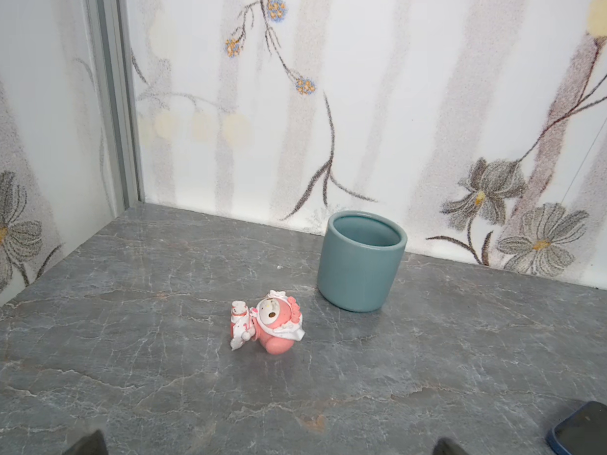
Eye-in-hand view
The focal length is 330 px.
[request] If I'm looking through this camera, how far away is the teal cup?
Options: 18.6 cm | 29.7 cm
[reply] 29.7 cm
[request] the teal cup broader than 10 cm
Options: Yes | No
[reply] No
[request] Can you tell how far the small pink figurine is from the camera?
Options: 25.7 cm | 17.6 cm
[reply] 25.7 cm
